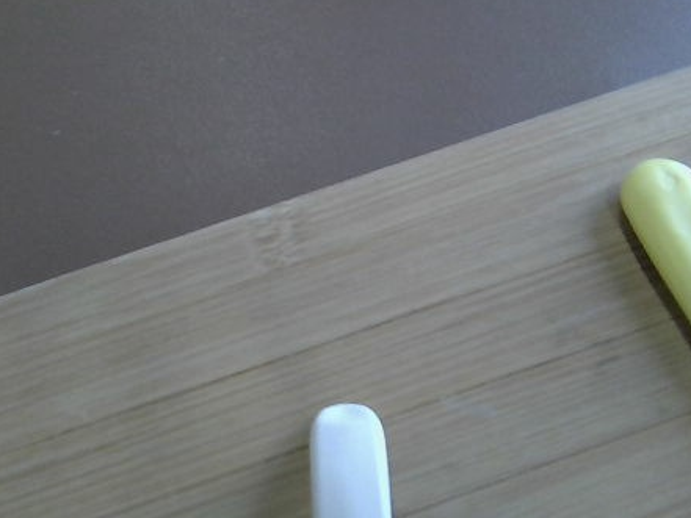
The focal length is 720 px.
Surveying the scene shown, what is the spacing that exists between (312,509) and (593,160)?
0.12 m

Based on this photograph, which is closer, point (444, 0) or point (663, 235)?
point (663, 235)

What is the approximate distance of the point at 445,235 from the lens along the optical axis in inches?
7.53

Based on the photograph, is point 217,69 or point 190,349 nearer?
point 190,349

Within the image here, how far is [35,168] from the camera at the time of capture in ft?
0.71

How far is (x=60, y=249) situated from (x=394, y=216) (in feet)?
0.32

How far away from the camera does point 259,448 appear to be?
0.561 ft

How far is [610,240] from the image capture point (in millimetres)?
191

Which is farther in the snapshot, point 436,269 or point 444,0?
point 444,0

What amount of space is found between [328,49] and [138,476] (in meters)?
0.14

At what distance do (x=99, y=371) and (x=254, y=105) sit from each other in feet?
0.31

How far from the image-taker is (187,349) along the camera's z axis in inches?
7.06

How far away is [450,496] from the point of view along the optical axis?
6.61 inches

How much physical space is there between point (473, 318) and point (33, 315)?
4.44 inches

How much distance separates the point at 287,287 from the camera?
0.19 m

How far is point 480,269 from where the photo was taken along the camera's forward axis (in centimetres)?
18.8

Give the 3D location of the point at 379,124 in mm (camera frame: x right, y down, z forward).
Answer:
(10, -41, 223)

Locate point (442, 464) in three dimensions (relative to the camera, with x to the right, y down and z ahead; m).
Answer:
(0.023, 0.048, 0.170)

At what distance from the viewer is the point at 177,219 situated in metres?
0.21

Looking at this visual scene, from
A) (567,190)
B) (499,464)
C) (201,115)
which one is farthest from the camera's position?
(201,115)

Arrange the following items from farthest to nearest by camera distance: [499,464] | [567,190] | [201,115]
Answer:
[201,115]
[567,190]
[499,464]

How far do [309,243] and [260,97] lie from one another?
61 millimetres

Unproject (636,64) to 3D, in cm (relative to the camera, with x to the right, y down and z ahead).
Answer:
(8.9, -5.9, 23.1)
